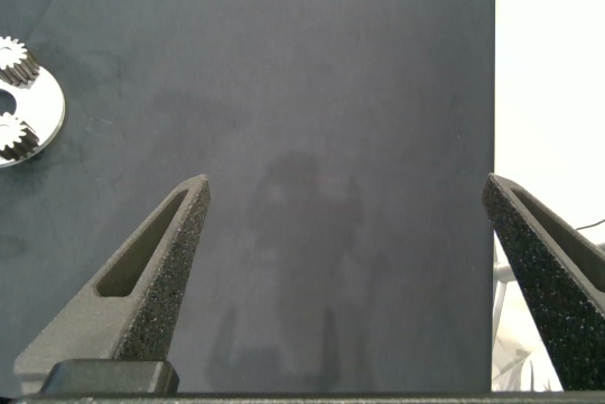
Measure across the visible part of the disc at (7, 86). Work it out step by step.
True size ≈ 13.3 cm
Edges: (7, 36), (7, 165)
Apparent size = 165 − 36 = 129 px
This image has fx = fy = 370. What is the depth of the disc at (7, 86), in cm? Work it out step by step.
Depth = focal length × true size ÷ apparent size = 370 × 13.3 ÷ 129 = 38.1 cm
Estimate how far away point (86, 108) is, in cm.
41.6
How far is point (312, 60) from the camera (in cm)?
49.6
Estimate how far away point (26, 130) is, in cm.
36.1
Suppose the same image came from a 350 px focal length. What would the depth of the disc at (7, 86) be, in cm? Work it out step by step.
Depth = focal length × true size ÷ apparent size = 350 × 13.3 ÷ 129 = 36.1 cm
